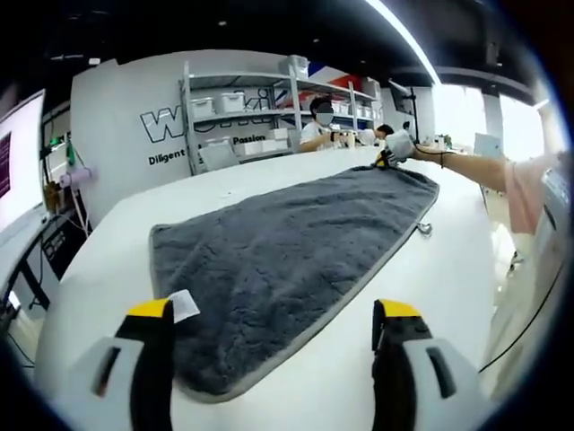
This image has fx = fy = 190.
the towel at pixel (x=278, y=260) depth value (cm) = 21.4
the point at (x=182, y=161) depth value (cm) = 218.5
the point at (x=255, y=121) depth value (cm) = 255.9
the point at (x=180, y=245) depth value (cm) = 26.5
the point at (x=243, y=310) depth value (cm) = 15.1
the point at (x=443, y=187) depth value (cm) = 42.4
